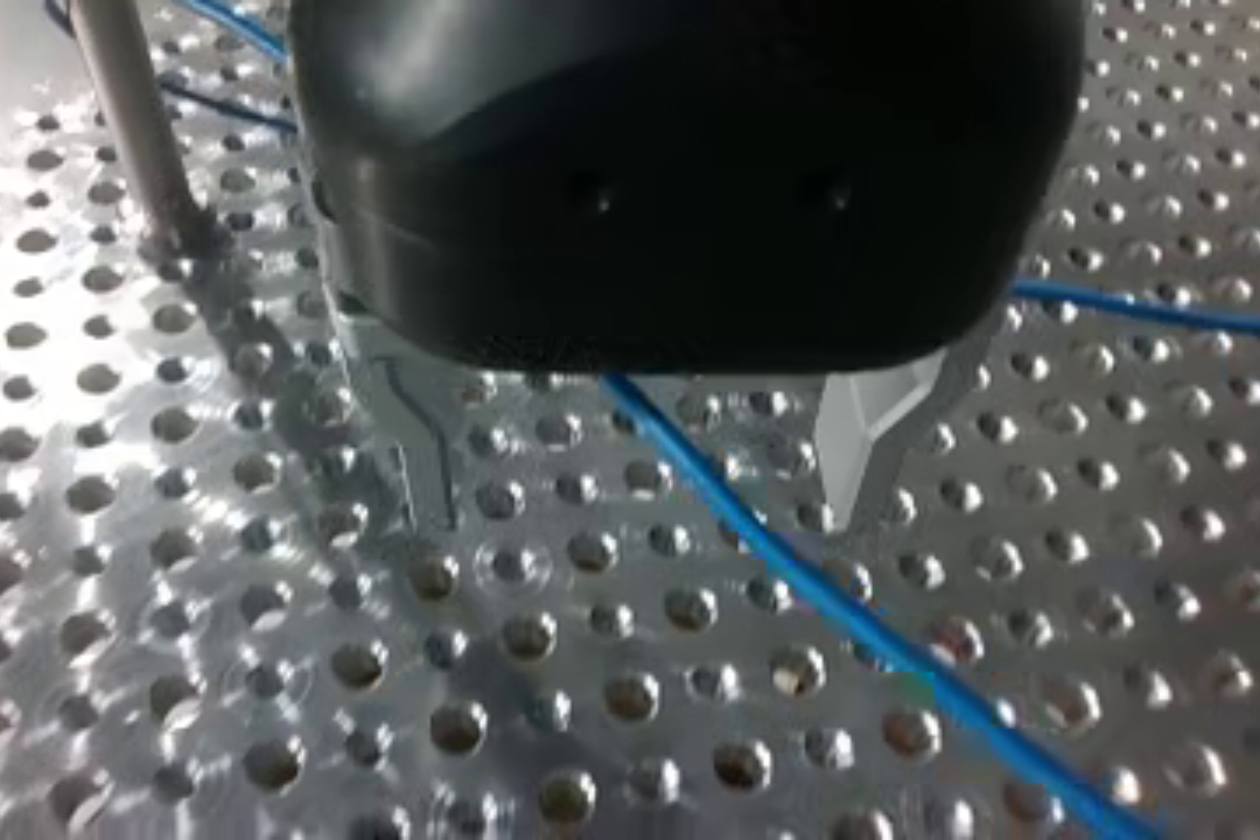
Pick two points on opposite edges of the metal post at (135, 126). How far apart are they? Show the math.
Actual span ≈ 1.1 cm
Endpoints: (113, 134), (166, 116)
Apparent span = √((166 - 113)² + (134 - 116)²) = 56 px
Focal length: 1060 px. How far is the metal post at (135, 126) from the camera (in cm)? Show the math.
Depth = focal length × actual span / apparent span = 1060 × 1.1 / 56 = 20.8 cm
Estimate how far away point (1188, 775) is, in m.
0.170
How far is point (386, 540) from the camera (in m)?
0.190
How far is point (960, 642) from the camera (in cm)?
18.3
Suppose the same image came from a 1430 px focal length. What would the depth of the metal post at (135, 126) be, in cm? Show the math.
Depth = focal length × actual span / apparent span = 1430 × 1.1 / 56 = 28.1 cm
